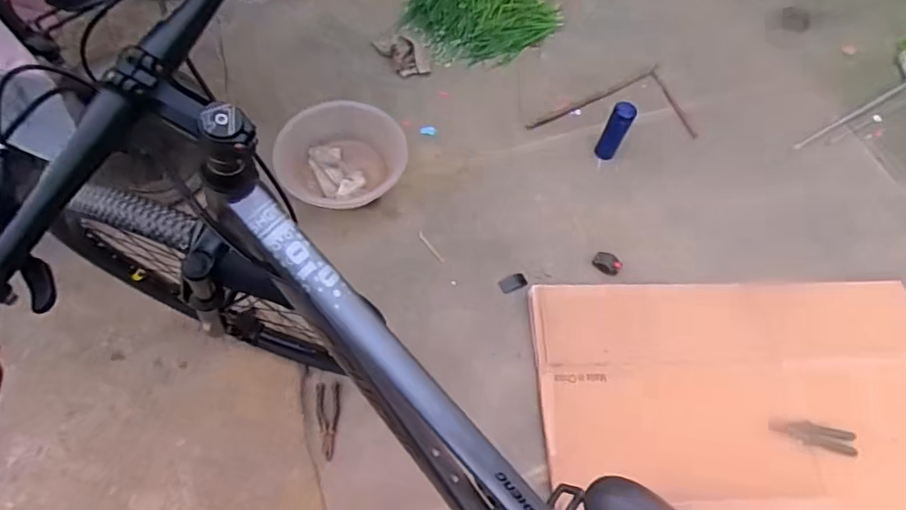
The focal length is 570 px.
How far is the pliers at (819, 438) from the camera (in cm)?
126.2
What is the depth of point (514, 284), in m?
1.418
